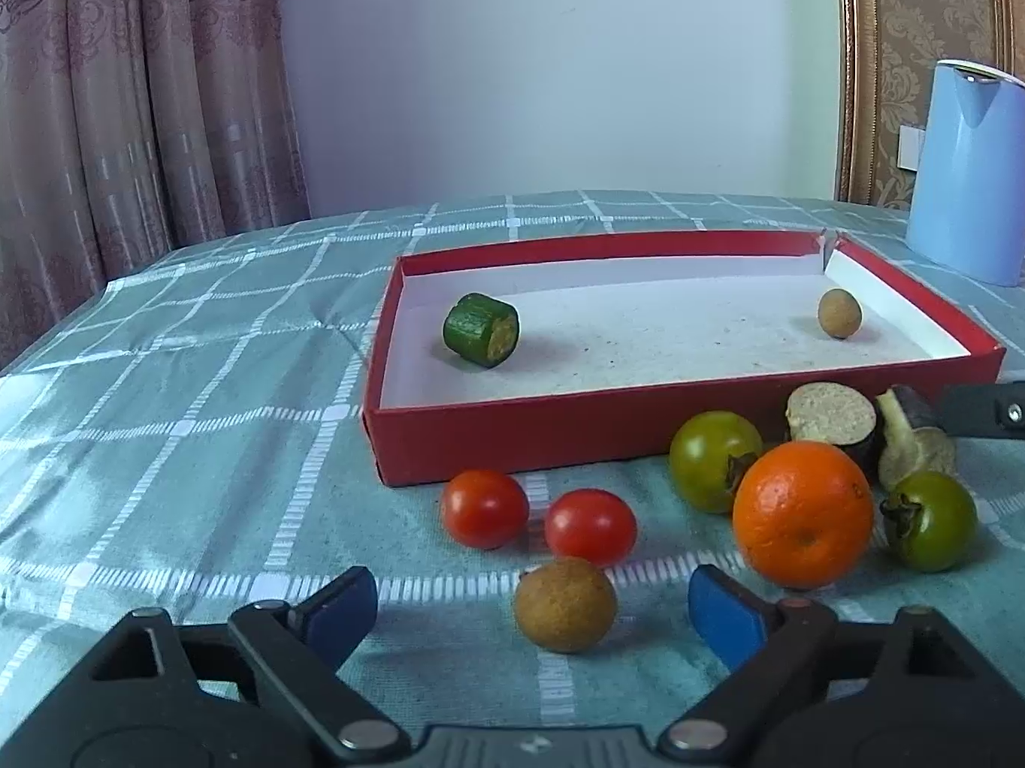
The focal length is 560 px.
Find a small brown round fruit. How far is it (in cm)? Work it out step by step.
Position in the image: (564, 605)
Edges: (520, 629), (611, 584)
Size in pixels = sqrt((611 - 520)^2 + (629 - 584)^2) = 102 px
Real size ≈ 2.6 cm
Depth = focal length * real size / size in pixels = 560 * 2.6 / 102 = 14.3 cm
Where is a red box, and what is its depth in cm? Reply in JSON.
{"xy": [652, 330], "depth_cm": 30.0}
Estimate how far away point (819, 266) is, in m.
0.372
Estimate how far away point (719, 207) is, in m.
0.573
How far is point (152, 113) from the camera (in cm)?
71.9
